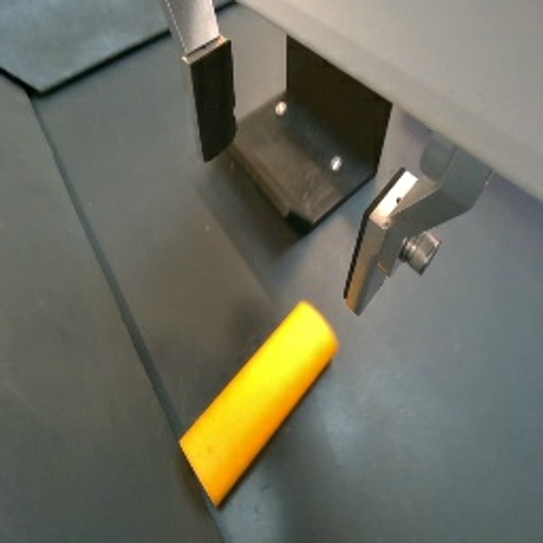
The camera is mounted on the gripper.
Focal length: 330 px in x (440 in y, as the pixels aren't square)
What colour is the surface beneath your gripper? Dark grey
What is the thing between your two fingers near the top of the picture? A black bracket with two screws
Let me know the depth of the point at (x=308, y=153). Around 29.7 cm.
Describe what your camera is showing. A bright yellow, rounded bar-like object lies on a dark grey surface below two open metal gripper fingers with black pads, with a black bracket between them.
